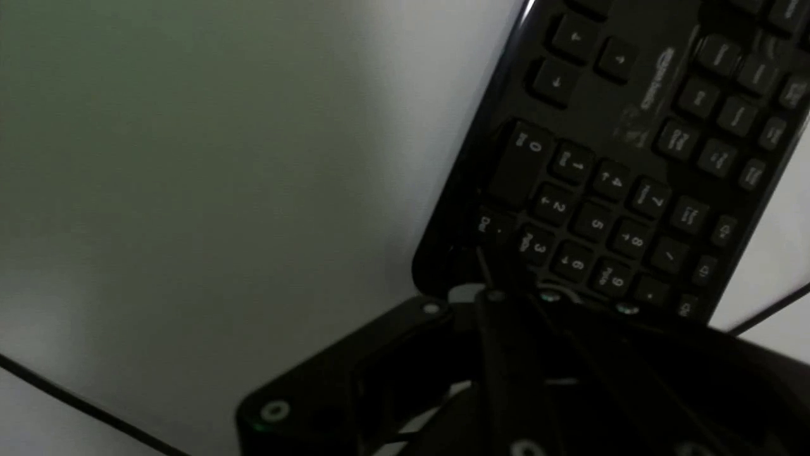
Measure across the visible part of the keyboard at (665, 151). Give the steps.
Real size ~ 14.0 cm
Opposite edges: (468, 132), (786, 164)
Size in the image = sqrt((786 - 468)**2 + (164 - 132)**2) = 320 px
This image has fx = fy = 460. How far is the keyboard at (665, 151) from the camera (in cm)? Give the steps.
Distance from the camera = focal length * real size / size in the image = 460 * 14.0 / 320 = 20.1 cm
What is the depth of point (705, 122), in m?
0.197
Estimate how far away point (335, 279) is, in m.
0.204
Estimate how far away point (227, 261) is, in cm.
19.6
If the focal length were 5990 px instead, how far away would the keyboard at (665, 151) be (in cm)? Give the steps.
Distance from the camera = focal length * real size / size in the image = 5990 * 14.0 / 320 = 262.1 cm
